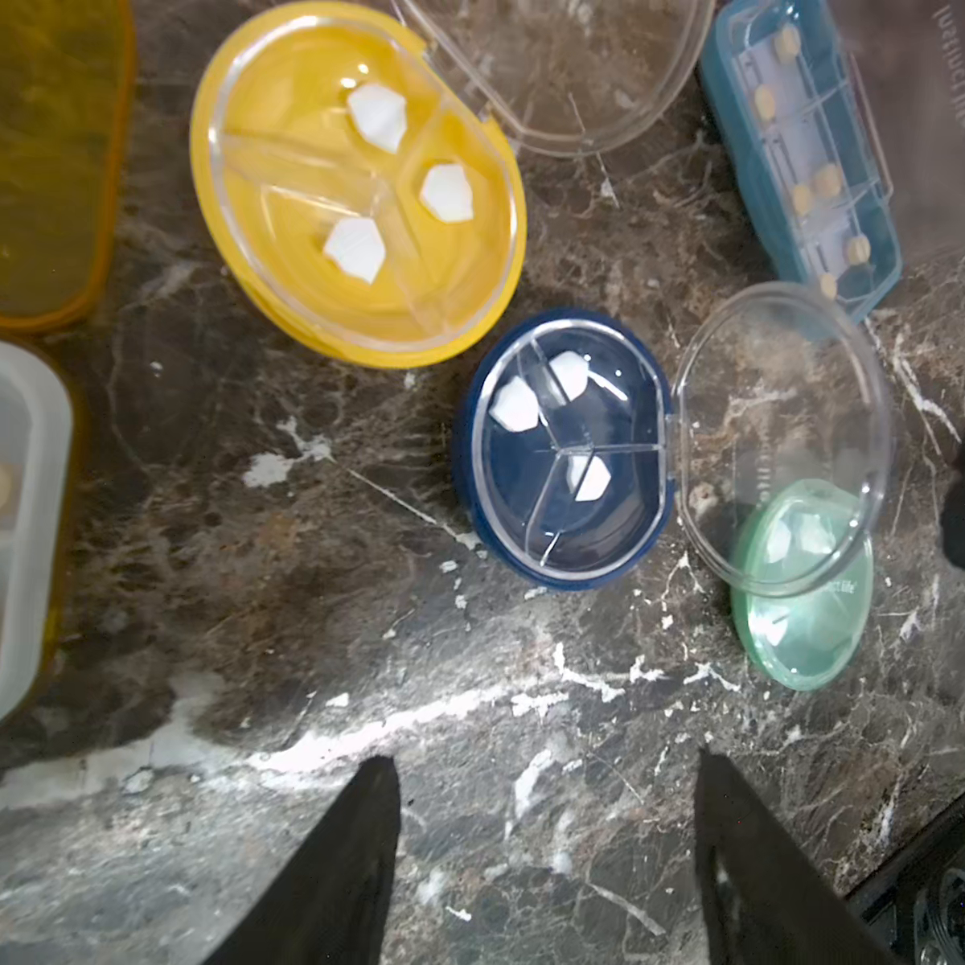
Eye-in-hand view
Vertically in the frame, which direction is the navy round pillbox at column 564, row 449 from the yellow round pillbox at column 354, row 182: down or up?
Down
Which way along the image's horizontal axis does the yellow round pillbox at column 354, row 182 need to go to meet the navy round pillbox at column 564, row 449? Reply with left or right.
Right
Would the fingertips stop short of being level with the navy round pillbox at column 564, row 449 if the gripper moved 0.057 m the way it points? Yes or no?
Yes
